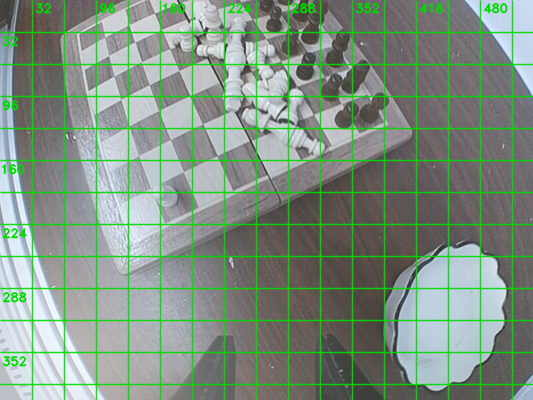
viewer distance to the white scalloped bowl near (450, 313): 22.7 cm
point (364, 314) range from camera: 23.1 cm
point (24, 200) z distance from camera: 22.1 cm
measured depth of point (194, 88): 22.7 cm
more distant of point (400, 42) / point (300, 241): point (400, 42)
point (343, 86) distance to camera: 23.5 cm
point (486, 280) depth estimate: 21.4 cm
